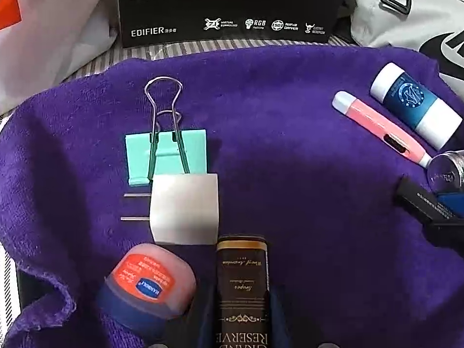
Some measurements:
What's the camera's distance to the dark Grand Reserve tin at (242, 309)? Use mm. It's about 113 mm away.
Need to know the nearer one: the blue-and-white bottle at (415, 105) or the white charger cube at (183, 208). The white charger cube is closest.
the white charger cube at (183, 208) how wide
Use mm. Around 28 mm across.
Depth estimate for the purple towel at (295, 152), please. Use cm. That's 17.6 cm.
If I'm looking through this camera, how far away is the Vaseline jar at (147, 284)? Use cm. 10.7 cm or so.
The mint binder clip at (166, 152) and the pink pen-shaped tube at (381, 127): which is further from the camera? The pink pen-shaped tube, it's more distant.
